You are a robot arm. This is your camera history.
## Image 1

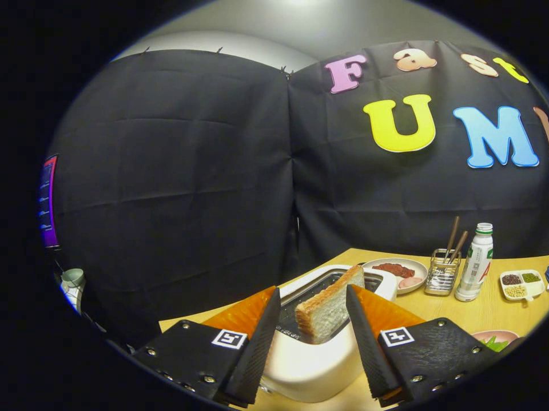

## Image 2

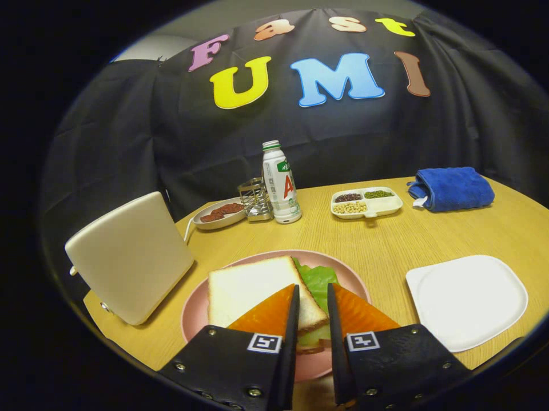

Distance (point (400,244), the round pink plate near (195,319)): 0.327 m
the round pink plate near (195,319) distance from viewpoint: 0.178 m
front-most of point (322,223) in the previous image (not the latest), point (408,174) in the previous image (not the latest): Point (408,174) in the previous image (not the latest)
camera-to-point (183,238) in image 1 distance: 0.682 m
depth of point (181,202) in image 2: 1.047 m
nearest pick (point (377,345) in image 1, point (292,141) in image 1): Point (377,345) in image 1
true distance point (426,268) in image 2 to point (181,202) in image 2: 1.170 m
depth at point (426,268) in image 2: 0.162 m
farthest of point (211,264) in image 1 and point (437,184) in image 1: Point (211,264) in image 1
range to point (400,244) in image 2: 0.244 m
